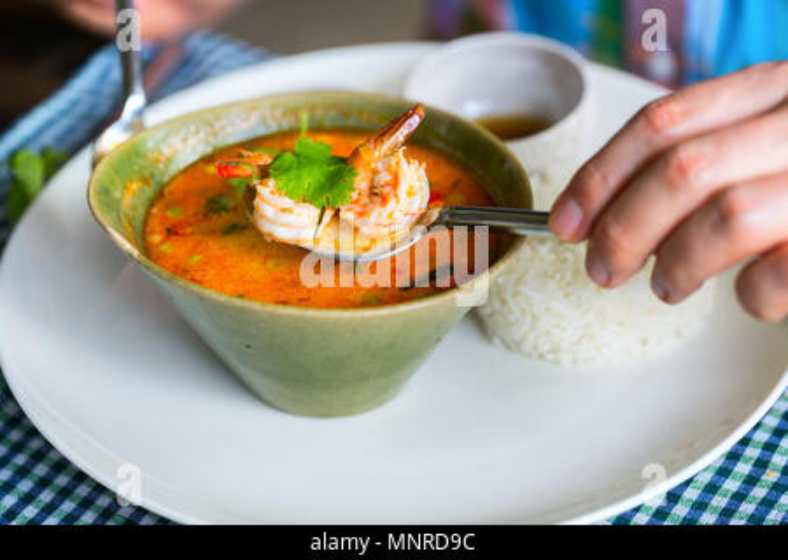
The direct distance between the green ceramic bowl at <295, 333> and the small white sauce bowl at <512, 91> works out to 22.6 cm.
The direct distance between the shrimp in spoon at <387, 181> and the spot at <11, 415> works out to 15.3 cm.
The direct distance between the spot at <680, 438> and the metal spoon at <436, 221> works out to 10.3 cm.
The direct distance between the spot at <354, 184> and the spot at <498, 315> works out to 8.1 cm.
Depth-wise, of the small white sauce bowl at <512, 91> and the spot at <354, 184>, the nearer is the spot at <354, 184>.
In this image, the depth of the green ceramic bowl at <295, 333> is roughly 42.8 cm.
